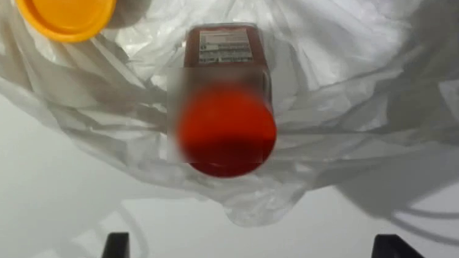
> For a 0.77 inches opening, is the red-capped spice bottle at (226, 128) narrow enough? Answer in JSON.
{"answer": false}
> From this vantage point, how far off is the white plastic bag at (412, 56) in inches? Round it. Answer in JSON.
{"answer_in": 10}
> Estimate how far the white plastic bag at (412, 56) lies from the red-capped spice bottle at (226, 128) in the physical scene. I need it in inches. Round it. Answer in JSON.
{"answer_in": 6}
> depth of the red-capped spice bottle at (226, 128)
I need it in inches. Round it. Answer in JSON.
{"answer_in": 8}
